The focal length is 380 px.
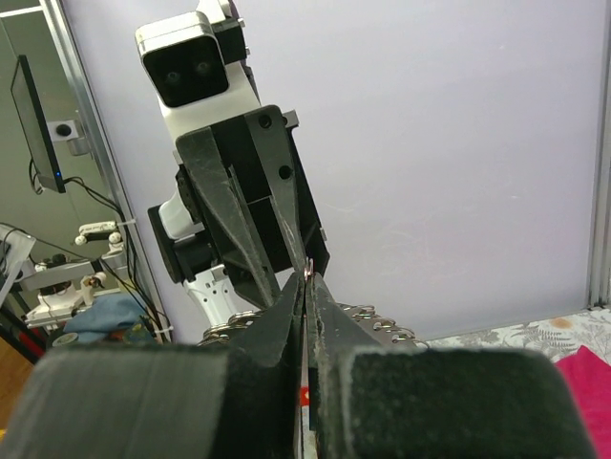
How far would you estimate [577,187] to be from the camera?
0.81 m

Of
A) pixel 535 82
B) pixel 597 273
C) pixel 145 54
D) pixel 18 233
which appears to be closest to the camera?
pixel 145 54

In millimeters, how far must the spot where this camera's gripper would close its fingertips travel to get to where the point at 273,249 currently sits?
93

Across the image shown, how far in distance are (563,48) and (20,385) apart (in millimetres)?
2677

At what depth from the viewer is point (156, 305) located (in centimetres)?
84.1

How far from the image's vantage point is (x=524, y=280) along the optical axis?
878mm

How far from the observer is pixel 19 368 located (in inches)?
79.69

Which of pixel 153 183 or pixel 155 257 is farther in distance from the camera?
pixel 155 257

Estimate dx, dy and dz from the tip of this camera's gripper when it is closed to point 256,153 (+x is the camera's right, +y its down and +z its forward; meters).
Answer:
(-0.030, -0.065, 0.069)

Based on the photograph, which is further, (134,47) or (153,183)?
(153,183)

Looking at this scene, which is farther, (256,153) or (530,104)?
(530,104)

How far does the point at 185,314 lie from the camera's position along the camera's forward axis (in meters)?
0.87

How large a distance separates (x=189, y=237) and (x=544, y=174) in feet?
2.43

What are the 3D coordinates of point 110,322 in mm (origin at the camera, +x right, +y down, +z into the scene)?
(-533, 238, 995)

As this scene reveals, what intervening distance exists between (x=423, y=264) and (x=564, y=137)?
1.299 feet

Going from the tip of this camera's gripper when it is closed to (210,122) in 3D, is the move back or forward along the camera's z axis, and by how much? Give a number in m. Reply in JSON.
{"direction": "forward", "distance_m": 0.077}

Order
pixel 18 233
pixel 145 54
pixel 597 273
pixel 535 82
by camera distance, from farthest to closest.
pixel 597 273
pixel 535 82
pixel 18 233
pixel 145 54

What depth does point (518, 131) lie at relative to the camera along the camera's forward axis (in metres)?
0.77

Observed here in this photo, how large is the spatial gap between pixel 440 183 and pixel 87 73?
2.412 feet

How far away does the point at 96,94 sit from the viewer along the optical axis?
712 mm

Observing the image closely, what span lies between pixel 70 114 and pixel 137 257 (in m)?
0.31

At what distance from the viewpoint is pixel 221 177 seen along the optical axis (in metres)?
0.21

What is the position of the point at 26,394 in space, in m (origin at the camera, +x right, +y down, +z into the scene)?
(-0.025, 0.014, 0.032)

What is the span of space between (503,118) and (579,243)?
356 mm

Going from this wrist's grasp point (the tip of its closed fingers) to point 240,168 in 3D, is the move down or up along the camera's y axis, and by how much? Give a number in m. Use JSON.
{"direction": "up", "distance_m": 0.057}

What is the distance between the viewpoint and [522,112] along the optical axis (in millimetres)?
759

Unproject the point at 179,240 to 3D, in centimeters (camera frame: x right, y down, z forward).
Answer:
(-19.8, 1.0, 57.4)
